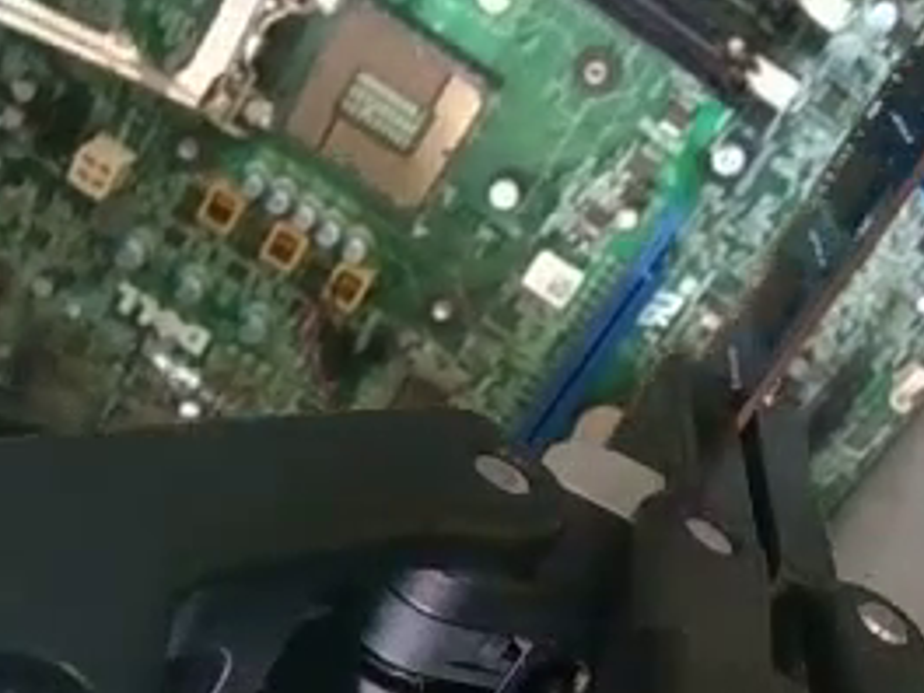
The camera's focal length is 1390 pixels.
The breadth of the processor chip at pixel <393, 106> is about 4.0 cm.
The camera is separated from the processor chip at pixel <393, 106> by 34.4 cm.
